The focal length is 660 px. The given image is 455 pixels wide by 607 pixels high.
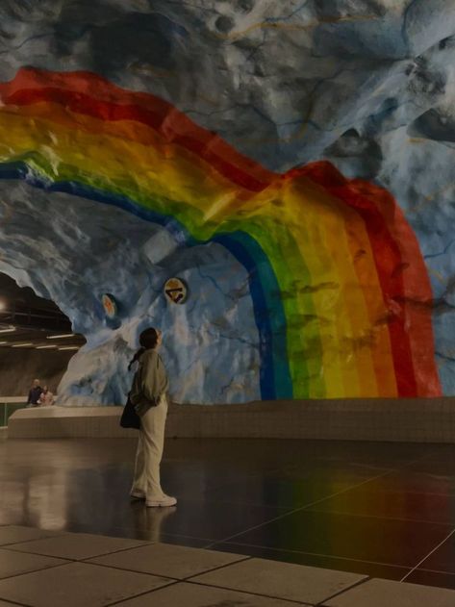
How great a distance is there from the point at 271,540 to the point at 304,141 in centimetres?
547

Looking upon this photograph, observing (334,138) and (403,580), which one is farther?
(334,138)

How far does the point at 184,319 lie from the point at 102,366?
2214mm

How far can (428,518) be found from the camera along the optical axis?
165 inches

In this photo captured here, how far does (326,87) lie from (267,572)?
18.8ft

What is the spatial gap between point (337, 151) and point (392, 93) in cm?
133

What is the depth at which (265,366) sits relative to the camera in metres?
10.9

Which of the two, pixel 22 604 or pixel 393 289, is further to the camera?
pixel 393 289

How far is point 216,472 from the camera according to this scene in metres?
6.56

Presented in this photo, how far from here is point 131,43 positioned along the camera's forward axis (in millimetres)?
7457

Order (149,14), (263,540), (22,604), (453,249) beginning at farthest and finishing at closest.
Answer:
1. (453,249)
2. (149,14)
3. (263,540)
4. (22,604)

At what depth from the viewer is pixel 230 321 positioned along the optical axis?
1122 cm

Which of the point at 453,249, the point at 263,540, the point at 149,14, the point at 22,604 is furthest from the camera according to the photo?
the point at 453,249

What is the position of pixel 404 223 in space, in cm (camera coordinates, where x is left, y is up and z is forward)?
(-257, 116, 955)

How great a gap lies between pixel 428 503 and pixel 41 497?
9.90 ft

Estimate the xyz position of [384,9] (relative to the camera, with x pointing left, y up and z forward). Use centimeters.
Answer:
(-148, 277, 619)

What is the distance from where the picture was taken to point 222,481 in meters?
5.95

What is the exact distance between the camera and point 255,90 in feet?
24.5

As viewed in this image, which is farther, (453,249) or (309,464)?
(453,249)

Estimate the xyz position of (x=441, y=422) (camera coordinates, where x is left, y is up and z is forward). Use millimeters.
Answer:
(-3015, -1684, 9281)

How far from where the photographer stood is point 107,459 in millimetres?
8266

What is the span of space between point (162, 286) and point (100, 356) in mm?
2178

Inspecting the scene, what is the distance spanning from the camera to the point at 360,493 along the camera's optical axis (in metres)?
5.14
